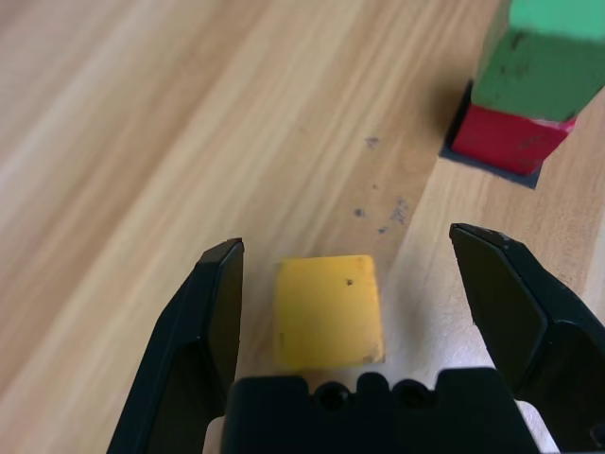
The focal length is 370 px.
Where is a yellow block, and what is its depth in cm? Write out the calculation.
Pixel: (329, 311)
Edge pixels: (324, 258), (329, 369)
Size in the image = sqrt((329 - 324)**2 + (369 - 258)**2) = 111 px
Real size ~ 4.0 cm
Depth = focal length * real size / size in the image = 370 * 4.0 / 111 = 13.3 cm
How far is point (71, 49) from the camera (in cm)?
24.7
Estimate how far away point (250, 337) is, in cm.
17.1
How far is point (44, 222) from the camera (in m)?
0.202
